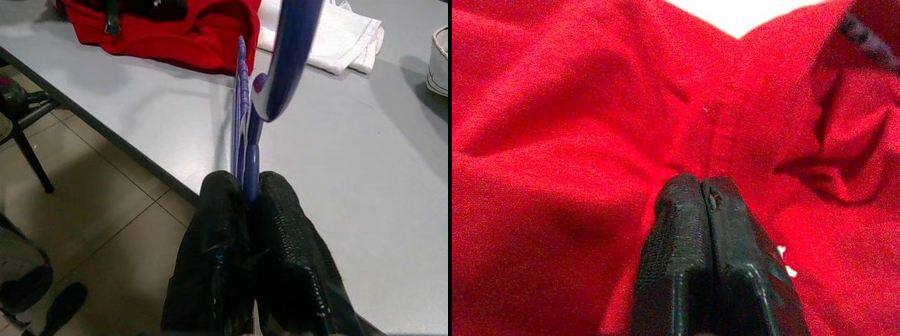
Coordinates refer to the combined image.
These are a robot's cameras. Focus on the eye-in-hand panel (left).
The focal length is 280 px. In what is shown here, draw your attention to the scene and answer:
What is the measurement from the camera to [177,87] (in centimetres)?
24.0

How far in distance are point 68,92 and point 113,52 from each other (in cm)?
6.2

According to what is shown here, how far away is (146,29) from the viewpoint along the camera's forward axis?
0.885ft

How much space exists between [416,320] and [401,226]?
5.5cm

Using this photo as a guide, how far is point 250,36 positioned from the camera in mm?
262

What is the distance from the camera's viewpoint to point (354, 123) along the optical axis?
0.770 feet

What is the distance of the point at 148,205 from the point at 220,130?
78.6 cm

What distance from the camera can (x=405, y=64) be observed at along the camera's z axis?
31.9 cm

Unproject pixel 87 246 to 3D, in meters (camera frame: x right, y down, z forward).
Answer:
(-0.403, 0.251, 0.850)

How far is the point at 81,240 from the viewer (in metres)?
0.858

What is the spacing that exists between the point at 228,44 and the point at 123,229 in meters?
0.765

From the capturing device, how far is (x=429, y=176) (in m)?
0.207

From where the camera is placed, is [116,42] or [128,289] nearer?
[116,42]

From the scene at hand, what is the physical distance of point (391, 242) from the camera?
16.7 cm

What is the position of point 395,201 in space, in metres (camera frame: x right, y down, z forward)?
(0.117, 0.025, 0.188)

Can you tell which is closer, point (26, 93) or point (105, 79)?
point (105, 79)

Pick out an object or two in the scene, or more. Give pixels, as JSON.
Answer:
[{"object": "hanger", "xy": [242, 105]}]

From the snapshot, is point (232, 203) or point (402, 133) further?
point (402, 133)
